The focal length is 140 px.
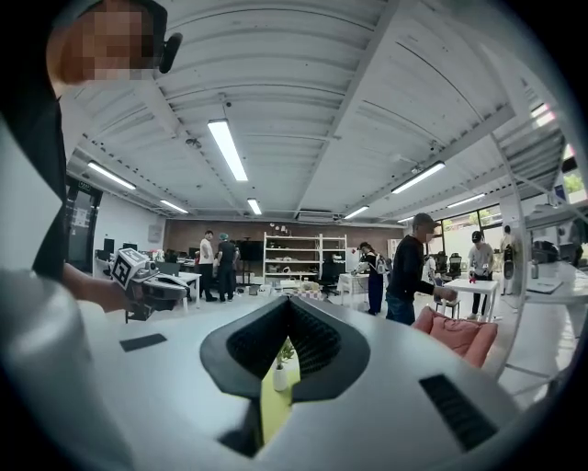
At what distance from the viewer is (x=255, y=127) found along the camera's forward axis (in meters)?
1.575

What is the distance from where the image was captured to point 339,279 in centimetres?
339.3

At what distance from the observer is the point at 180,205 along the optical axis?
3.782m

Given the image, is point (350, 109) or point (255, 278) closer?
point (350, 109)

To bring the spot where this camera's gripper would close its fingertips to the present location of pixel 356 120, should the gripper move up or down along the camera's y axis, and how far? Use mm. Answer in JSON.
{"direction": "up", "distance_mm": 1454}

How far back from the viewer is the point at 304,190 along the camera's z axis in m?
3.275

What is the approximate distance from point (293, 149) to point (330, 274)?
3843 millimetres

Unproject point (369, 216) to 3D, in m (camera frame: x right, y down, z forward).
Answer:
(3.335, -0.615, 5.404)

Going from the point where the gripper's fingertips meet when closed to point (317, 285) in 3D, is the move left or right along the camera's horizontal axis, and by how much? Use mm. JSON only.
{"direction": "right", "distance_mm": 492}

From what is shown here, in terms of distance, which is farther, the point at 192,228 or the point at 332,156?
the point at 192,228

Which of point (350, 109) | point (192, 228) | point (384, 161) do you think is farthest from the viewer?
point (192, 228)

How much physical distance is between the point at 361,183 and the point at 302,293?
9.098ft

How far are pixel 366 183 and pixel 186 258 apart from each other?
21.000ft

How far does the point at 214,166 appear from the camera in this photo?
2.382m

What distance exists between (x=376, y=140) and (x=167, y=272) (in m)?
4.265

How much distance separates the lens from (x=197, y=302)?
8.466 ft

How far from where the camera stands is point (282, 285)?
2.327 m

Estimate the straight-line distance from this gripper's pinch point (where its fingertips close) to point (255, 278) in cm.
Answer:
534.7

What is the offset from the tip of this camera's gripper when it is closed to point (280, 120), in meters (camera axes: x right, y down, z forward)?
(-0.125, -1.452, 1.382)

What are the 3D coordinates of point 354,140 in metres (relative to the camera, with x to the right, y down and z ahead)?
(0.934, -1.346, 1.737)

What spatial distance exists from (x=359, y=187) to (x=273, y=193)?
2257 mm

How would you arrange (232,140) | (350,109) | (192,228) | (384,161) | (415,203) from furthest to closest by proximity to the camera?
(192,228) → (415,203) → (384,161) → (232,140) → (350,109)

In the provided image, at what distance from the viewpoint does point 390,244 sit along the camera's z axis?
17.165ft

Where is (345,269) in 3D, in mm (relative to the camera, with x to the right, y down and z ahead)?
(2076, 1438, 4955)

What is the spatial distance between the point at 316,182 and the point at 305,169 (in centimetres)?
63.3

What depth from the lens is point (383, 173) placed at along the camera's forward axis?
2455 mm
